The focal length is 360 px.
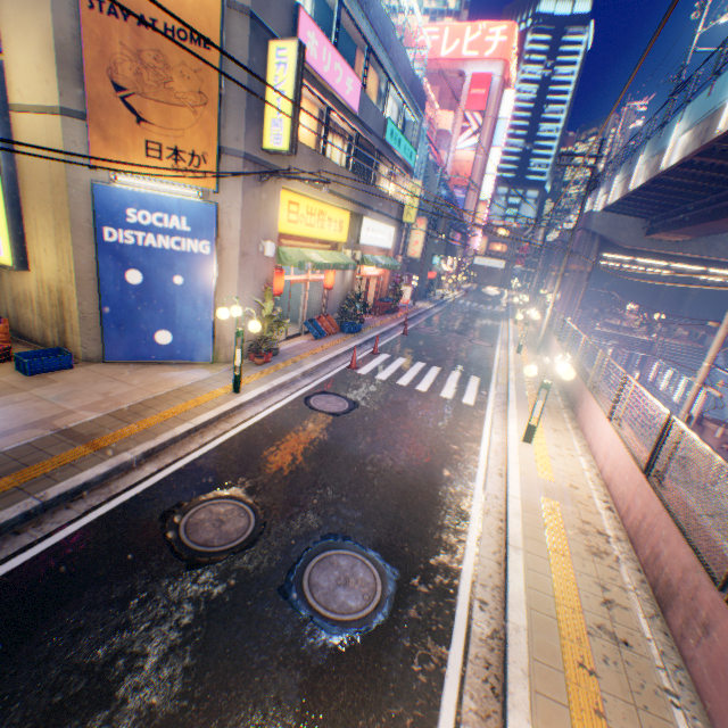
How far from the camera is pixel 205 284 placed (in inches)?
391

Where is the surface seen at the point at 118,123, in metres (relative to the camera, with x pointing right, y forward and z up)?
(-5.47, 8.12, 5.36)

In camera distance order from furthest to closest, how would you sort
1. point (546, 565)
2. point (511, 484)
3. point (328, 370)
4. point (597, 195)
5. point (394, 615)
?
point (597, 195) → point (328, 370) → point (511, 484) → point (546, 565) → point (394, 615)

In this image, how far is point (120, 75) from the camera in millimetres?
7863

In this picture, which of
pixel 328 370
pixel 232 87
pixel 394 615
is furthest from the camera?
pixel 328 370

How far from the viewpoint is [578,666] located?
4.07m

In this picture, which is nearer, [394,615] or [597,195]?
[394,615]

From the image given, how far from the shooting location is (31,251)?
930cm

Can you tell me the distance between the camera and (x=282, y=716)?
3.41 metres

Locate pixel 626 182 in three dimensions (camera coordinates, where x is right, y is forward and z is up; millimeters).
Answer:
(16230, 22531, 11230)

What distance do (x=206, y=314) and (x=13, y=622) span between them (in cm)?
764

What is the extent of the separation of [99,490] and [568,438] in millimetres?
10460

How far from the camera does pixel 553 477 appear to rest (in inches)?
307

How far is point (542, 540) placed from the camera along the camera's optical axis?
232 inches

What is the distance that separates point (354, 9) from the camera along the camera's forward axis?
12422mm

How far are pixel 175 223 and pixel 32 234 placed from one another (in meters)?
3.59

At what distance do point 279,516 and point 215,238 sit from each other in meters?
7.42

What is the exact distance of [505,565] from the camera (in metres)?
5.38

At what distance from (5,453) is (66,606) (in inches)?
132

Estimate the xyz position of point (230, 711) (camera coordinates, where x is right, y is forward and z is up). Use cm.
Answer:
(-124, 338, -323)

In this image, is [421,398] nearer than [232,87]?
No

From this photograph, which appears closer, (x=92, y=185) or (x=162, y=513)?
(x=162, y=513)

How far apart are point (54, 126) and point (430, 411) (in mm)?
11280
